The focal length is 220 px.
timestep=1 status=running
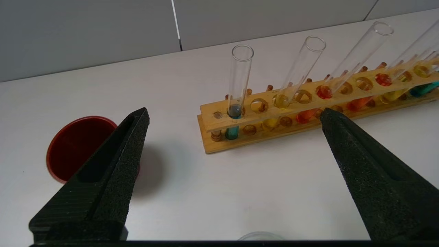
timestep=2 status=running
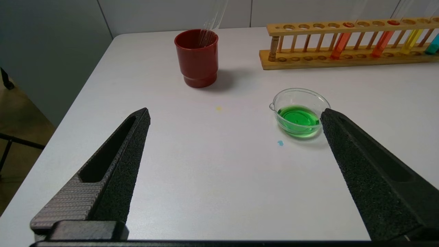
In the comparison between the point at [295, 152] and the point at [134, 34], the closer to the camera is the point at [295, 152].
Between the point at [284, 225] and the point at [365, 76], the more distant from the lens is the point at [365, 76].
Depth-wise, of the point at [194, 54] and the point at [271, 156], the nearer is the point at [271, 156].
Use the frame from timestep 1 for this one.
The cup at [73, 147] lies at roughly 27.2 centimetres from the camera.
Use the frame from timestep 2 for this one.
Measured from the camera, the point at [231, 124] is 38.0 centimetres away.
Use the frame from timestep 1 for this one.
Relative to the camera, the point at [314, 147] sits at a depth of 34.7 centimetres.
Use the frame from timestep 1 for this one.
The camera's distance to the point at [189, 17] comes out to 37.4 centimetres.
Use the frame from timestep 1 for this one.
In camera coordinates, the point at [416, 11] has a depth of 50.4 centimetres.
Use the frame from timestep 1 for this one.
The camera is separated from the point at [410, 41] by 46.0 centimetres.
